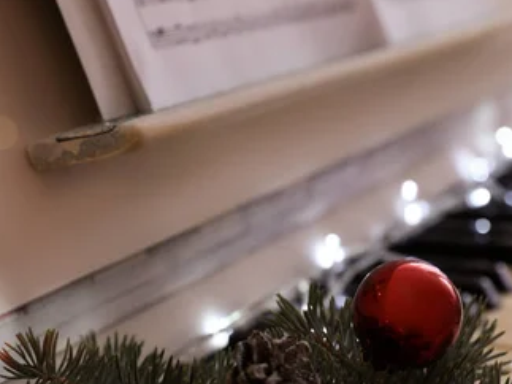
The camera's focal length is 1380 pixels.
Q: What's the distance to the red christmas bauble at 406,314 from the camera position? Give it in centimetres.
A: Roughly 59.8 centimetres from the viewpoint.
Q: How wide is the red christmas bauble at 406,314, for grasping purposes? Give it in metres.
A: I'd put it at 0.051 metres.
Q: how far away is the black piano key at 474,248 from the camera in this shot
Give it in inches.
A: 37.0 inches from the camera.
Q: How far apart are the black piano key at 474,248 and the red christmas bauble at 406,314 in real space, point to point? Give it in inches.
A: Straight line: 13.8 inches.
